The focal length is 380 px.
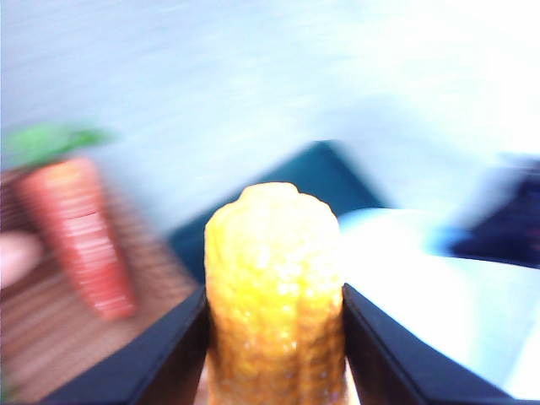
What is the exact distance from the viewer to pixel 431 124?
1.994 ft

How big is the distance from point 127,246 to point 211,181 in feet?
0.443

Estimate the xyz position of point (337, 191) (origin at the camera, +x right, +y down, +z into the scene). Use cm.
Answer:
(7.8, -1.4, 48.9)

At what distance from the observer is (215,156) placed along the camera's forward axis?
1.515 feet

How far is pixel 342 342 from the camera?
107 millimetres

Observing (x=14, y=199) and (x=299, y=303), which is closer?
(x=299, y=303)

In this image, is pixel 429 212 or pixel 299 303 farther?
pixel 429 212

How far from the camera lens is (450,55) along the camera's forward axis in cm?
70.6

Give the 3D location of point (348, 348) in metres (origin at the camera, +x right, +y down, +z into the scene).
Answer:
(0.021, 0.042, 0.109)

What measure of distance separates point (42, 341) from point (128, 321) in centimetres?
6.7

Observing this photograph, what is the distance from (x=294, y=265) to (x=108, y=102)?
1.414ft

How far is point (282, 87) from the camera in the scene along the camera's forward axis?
544 millimetres

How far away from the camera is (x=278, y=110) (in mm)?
522

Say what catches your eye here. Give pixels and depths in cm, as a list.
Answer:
- corn (274,291): 8.9 cm

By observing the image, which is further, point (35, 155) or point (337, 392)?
point (35, 155)

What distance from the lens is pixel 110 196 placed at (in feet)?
1.108

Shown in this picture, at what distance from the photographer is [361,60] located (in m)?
0.624

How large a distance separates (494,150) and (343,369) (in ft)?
2.089
